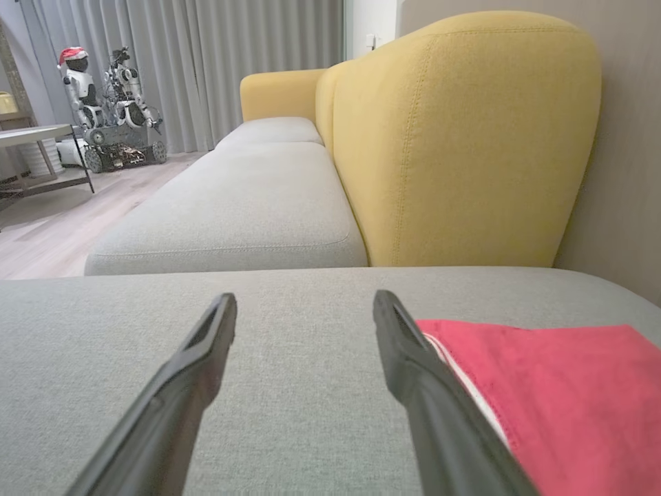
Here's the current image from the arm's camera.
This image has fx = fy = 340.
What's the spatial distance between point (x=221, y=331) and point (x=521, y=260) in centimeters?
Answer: 62.7
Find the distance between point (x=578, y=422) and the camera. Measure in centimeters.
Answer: 21.1
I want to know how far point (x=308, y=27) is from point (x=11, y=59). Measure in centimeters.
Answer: 261.7
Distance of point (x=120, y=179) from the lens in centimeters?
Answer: 263.3
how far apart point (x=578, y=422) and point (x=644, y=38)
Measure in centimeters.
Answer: 54.4
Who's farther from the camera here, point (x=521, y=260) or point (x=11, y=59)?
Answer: point (x=11, y=59)
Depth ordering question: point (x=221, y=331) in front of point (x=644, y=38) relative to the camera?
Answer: Yes
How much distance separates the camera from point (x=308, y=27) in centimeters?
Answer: 338.4
